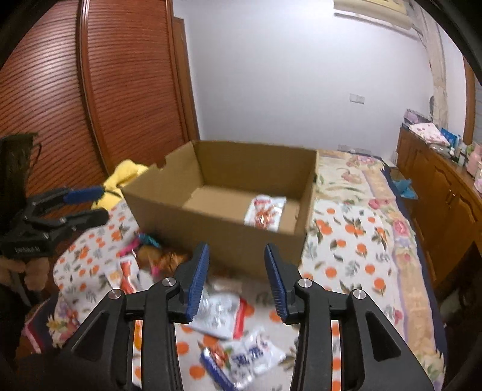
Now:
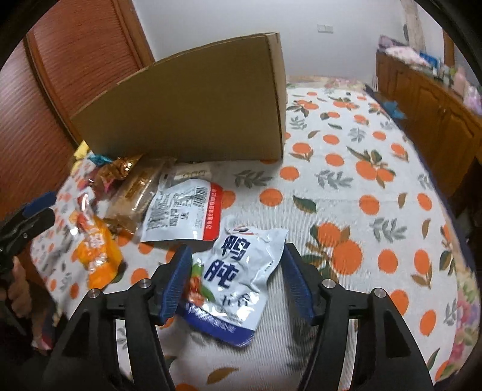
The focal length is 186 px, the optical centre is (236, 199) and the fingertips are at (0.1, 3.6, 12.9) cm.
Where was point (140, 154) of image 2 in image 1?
[185, 253]
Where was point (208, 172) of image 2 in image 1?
[240, 289]
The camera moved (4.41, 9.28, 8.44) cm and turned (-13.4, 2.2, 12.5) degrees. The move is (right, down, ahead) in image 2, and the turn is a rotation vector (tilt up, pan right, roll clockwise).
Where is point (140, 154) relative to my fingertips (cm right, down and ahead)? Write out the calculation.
In image 1: (185, 253)
Lens distortion: too large to triangulate
Estimated depth ≈ 20.6 cm
Right of the camera ≈ -12.0 cm
Down from the camera ≈ -5.7 cm
Offset = (right, down, depth) - fingertips = (-12.0, -5.7, 20.6) - (0.1, 3.6, 12.9) = (-12.1, -9.3, 7.7) cm
Between the fingers? no
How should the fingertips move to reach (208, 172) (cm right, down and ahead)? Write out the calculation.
In image 1: (240, 289)
Lens distortion: too large to triangulate
Estimated depth ≈ 17.7 cm
Right of the camera = (x - centre x) * depth / focal length = (208 - 236) * 17.7 / 186 = -2.7 cm
Down from the camera = (y - centre y) * depth / focal length = (172 - 199) * 17.7 / 186 = -2.6 cm
Offset = (right, down, depth) - fingertips = (-2.7, -2.6, 17.7) - (0.1, 3.6, 12.9) = (-2.8, -6.2, 4.8) cm
Between the fingers? no
